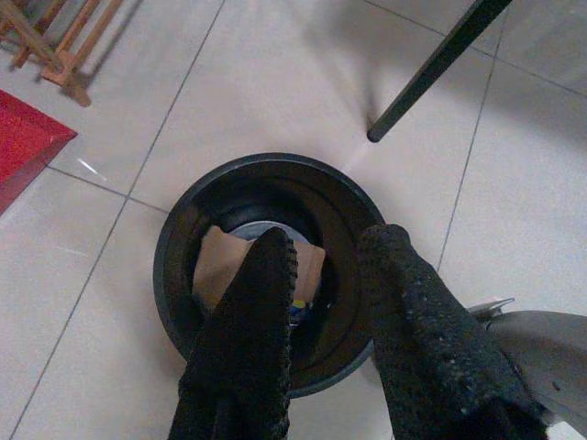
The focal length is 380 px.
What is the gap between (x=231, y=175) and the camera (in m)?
0.43

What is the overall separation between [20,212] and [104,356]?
0.25 meters

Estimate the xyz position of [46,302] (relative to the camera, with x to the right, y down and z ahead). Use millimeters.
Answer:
(-371, 122, 551)

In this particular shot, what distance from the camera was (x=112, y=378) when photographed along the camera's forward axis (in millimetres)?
548

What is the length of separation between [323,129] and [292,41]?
17.3cm

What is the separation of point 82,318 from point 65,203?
17.9 centimetres

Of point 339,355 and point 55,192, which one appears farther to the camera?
point 55,192

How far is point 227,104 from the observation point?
0.64 m

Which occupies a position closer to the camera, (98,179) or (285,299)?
(285,299)

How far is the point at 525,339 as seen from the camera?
295mm

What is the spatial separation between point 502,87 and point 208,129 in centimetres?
58.3

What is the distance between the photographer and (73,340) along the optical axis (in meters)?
0.55

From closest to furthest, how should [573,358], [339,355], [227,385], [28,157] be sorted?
[227,385], [573,358], [339,355], [28,157]

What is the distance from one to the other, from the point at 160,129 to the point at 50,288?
0.30 meters

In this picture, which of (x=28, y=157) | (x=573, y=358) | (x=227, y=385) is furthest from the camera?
(x=28, y=157)

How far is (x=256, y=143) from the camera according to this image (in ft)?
2.08

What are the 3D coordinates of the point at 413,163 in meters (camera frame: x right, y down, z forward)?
(0.214, -0.104, 0.675)

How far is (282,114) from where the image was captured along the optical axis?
64.7 centimetres

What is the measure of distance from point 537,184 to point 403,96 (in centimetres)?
38.2

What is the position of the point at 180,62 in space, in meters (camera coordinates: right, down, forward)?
(-0.198, -0.272, 0.636)

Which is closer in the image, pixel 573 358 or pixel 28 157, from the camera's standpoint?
pixel 573 358

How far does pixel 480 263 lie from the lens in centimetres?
67.4

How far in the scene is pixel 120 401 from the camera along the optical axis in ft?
1.79
